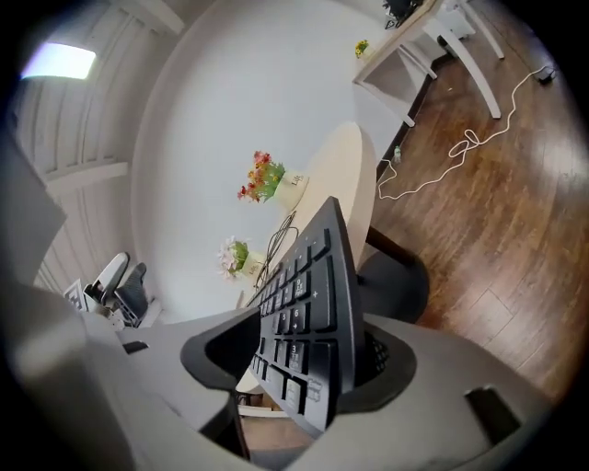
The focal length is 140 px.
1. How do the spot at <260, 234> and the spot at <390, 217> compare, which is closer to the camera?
the spot at <390, 217>
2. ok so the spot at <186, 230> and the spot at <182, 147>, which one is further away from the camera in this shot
the spot at <186, 230>
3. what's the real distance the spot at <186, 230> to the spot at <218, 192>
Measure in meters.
0.69 metres
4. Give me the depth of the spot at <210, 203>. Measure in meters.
1.35 metres
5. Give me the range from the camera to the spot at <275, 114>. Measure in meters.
1.01 metres
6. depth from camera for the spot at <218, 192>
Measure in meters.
1.30 metres
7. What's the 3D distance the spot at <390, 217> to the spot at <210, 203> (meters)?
1.76 metres
